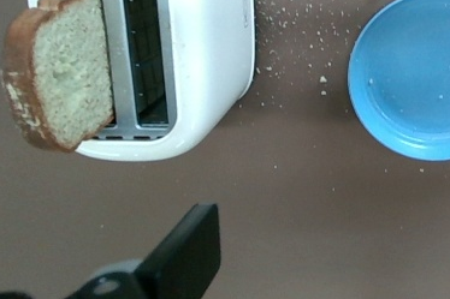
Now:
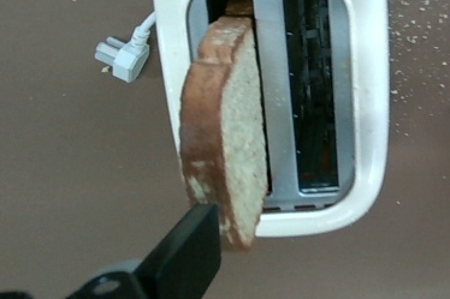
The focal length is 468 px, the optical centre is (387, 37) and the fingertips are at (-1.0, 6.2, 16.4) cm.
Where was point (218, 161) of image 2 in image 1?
[27, 73]
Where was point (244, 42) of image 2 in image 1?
[84, 1]
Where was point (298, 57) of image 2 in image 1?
[144, 20]
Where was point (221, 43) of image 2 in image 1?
out of view
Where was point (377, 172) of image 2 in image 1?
[197, 112]
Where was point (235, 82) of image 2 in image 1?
[61, 25]
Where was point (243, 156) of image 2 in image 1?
[73, 84]
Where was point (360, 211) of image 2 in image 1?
[184, 144]
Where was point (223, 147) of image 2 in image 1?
[35, 65]
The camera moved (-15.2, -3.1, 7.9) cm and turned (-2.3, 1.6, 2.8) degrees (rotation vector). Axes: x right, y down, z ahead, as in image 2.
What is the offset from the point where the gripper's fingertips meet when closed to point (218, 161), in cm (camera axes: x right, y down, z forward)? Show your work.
In image 1: (27, 73)
Lens distortion: small
Corrected for the turn = (27, 73) rotated by (2.3, -1.6, -2.8) degrees = (9, 73)
Shift in x = 9 − 218 = -209 px
Pixels from centre = 9 − 387 = -378 px
Depth = (focal length × move right − pixels from centre × move ahead) / shift = (468 × (-15.2) − (-378) × 7.9) / (-209) = (-7113.6 − (-2986.2)) / (-209) = -4127.4 / (-209) = 19.7 cm
Right of the camera = (x − centre x) × depth / focal length = (218 − 387) × 19.7 / 468 = -7.1 cm
Down from the camera = (y − centre y) × depth / focal length = (161 − 37) × 19.7 / 468 = 5.2 cm
From the fingertips = (right, down, depth) − fingertips = (-7.1, 5.2, 19.7) − (-1.0, 6.2, 16.4) = (-6.1, -1.0, 3.3) cm
Between the fingers? no
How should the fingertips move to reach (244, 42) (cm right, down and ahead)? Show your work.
In image 1: (84, 1)
Lens distortion: small
Corrected for the turn = (84, 1) rotated by (2.3, -1.6, -2.8) degrees = (62, -3)
Shift in x = 62 − 244 = -182 px
Pixels from centre = 62 − 387 = -325 px
Depth = (focal length × move right − pixels from centre × move ahead) / shift = (468 × (-15.2) − (-325) × 7.9) / (-182) = (-7113.6 − (-2567.5)) / (-182) = -4546.1 / (-182) = 25.0 cm
Right of the camera = (x − centre x) × depth / focal length = (244 − 387) × 25.0 / 468 = -7.6 cm
Down from the camera = (y − centre y) × depth / focal length = (42 − 37) × 25.0 / 468 = 0.3 cm
From the fingertips = (right, down, depth) − fingertips = (-7.6, 0.3, 25.0) − (-1.0, 6.2, 16.4) = (-6.6, -5.9, 8.6) cm
Between the fingers? no
